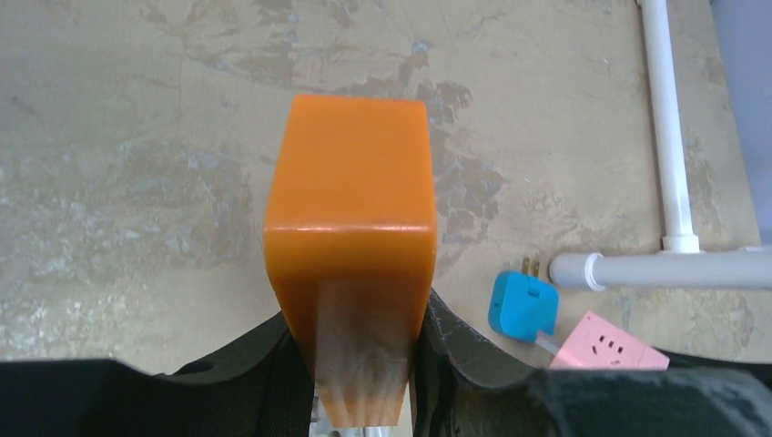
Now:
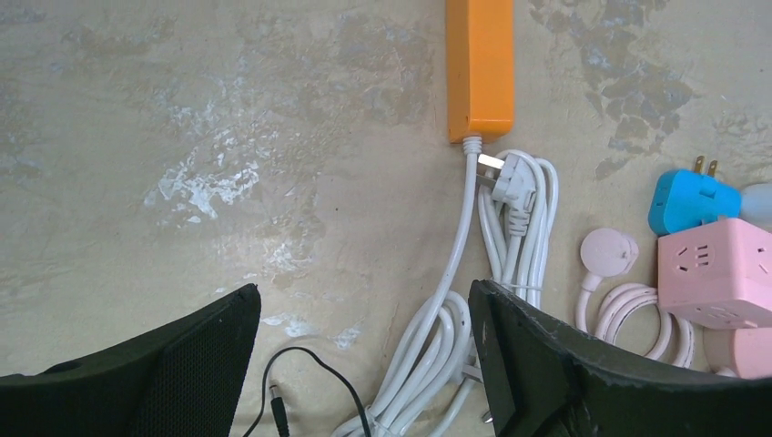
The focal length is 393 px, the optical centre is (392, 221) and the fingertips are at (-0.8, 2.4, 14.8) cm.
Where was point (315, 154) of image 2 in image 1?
[108, 324]
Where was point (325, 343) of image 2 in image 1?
out of view
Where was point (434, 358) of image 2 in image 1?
out of view
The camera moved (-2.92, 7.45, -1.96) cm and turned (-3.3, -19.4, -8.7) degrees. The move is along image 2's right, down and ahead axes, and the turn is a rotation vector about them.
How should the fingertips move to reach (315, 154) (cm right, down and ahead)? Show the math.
In image 1: (108, 324)
Lens distortion: small
Corrected for the turn = (108, 324) rotated by (3.3, 19.4, 8.7) degrees = (269, 258)
Parallax in y = 258 - 154 = 104 px
Pixels from centre = 258 - 221 = 37 px
Depth = (focal length * move down - pixels from centre * move ahead) / parallax = (393 * 7.45 - 37 * (-1.96)) / 104 = (2927.85 - (-72.52)) / 104 = 3000.37 / 104 = 28.8 cm
Right of the camera = (x - centre x) * depth / focal length = (315 - 392) * 28.8 / 393 = -5.6 cm
Down from the camera = (y - centre y) * depth / focal length = (154 - 221) * 28.8 / 393 = -4.9 cm
From the fingertips = (right, down, depth) - fingertips = (-5.6, -4.9, 28.8) - (-0.8, 2.4, 14.8) = (-4.8, -7.3, 14.0) cm
Would the fingertips close on that exact spot? no
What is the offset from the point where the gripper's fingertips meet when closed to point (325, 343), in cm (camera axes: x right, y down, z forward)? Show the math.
In image 1: out of view, so can't triangulate
Depth ~ 28.4 cm
Right of the camera = (x - centre x) * depth / focal length = (325 - 392) * 28.4 / 393 = -4.8 cm
Down from the camera = (y - centre y) * depth / focal length = (343 - 221) * 28.4 / 393 = 8.8 cm
From the fingertips = (right, down, depth) - fingertips = (-4.8, 8.8, 28.4) - (-0.8, 2.4, 14.8) = (-4.0, 6.4, 13.6) cm
Would the fingertips close on that exact spot? no
